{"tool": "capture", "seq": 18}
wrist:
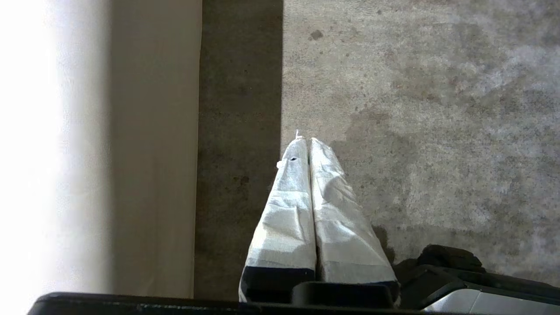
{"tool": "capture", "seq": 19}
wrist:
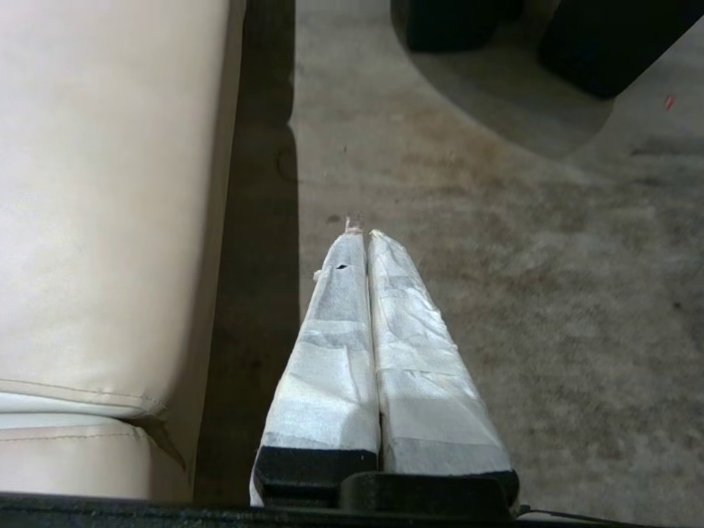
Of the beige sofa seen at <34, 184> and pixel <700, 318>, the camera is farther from pixel <700, 318>.
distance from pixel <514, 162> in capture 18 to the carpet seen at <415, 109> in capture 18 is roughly 9 in
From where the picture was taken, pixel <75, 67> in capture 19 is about 16 in away.
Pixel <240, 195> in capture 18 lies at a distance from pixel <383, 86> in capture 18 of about 15 in.
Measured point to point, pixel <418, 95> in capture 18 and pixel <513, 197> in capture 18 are 12 in apart.
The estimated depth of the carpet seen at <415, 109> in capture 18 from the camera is 23 in.
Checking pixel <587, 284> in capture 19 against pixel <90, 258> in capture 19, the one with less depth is pixel <90, 258> in capture 19.
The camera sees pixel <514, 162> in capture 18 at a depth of 23 in.
